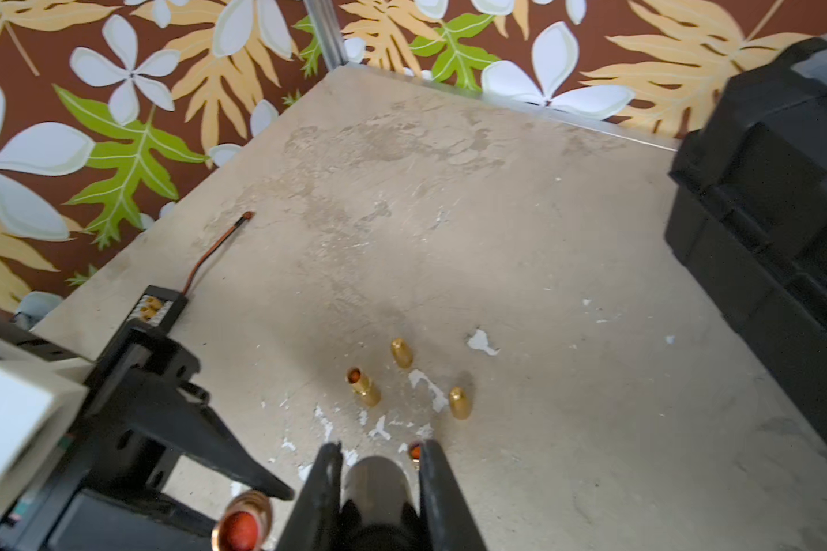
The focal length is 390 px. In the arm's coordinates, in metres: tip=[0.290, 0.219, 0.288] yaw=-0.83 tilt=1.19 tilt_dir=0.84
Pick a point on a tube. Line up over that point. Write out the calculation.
Tube: pixel (241, 535)
Where the gripper would land: (377, 464)
Error right in the image ≈ -0.058 m
Error up in the image ≈ -0.008 m
Image right, in the arm's axes = (cos(yaw), sin(yaw)) = (cos(-0.83), sin(-0.83)) = (0.675, -0.738)
Image up, in the arm's axes = (-sin(yaw), cos(yaw)) = (0.738, 0.675)
Move = error right × image right + error up × image up = -0.058 × (0.675, -0.738) + (-0.008) × (0.738, 0.675) = (-0.045, 0.037) m
Goal = tip + move = (0.290, 0.219) + (-0.045, 0.037) = (0.245, 0.256) m
Length of the move = √((-0.045)² + 0.037²) = 0.058 m
Lined up before the move (within 0.02 m)? 0.058 ≥ 0.02, so no
